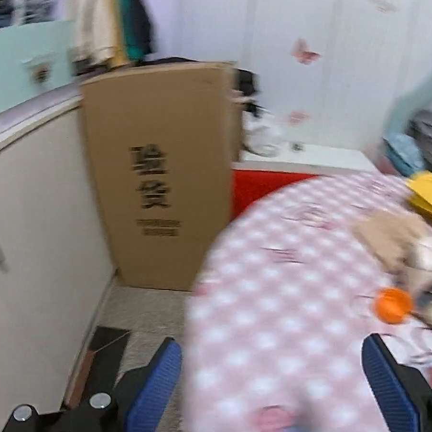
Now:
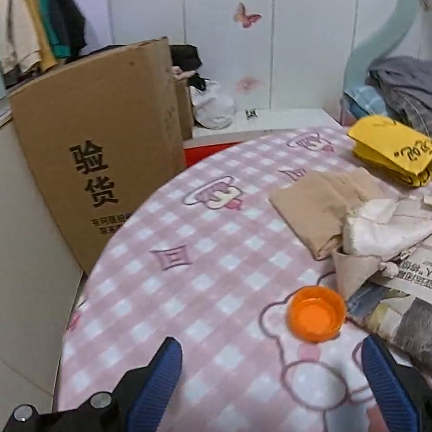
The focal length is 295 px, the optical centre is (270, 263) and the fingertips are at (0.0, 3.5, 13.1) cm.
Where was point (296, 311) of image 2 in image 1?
[377, 302]
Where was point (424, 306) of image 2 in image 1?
out of view
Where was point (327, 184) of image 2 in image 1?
[393, 222]
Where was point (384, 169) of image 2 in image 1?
[429, 215]
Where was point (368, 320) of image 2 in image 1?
[423, 313]
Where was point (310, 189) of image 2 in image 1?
[381, 223]
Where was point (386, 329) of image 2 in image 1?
out of view
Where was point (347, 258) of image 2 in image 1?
[415, 270]
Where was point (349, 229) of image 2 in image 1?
[416, 252]
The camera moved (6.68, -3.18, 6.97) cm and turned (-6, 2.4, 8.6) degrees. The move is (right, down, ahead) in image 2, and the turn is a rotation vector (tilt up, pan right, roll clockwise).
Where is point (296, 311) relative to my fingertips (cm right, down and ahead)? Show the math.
In image 1: (377, 302)
Lens distortion: too large to triangulate
Estimated depth ≈ 16.0 cm
Right of the camera = (x - centre x) * depth / focal length = (296 - 270) * 16.0 / 295 = 1.4 cm
Down from the camera = (y - centre y) * depth / focal length = (311 - 263) * 16.0 / 295 = 2.6 cm
From the fingertips = (right, down, depth) - fingertips = (1.4, 2.6, 16.0) - (0.0, 3.5, 13.1) = (1.4, -0.9, 2.9) cm
Would closing now pinch that exact spot? no
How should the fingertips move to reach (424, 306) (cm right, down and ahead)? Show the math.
In image 1: out of view, so can't triangulate
Estimated depth ≈ 14.3 cm
Right of the camera ≈ 8.4 cm
Down from the camera ≈ 2.3 cm
From the fingertips = (right, down, depth) - fingertips = (8.4, 2.3, 14.3) - (0.0, 3.5, 13.1) = (8.4, -1.2, 1.2) cm
Would closing now pinch that exact spot? no
